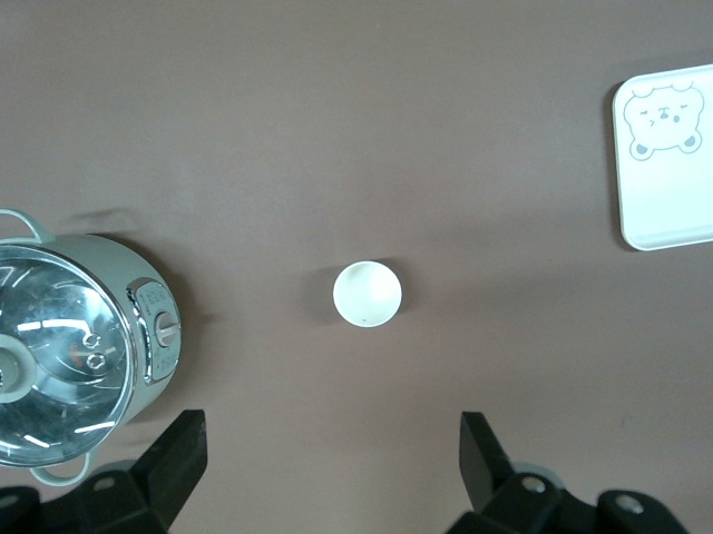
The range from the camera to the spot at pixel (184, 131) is 55.1 cm.
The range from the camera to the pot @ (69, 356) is 52.2 cm.
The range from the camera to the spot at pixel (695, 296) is 58.1 cm.
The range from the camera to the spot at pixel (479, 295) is 57.9 cm.
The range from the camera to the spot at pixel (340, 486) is 61.3 cm.
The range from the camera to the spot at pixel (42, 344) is 51.8 cm.
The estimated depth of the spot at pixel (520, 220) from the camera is 56.7 cm.
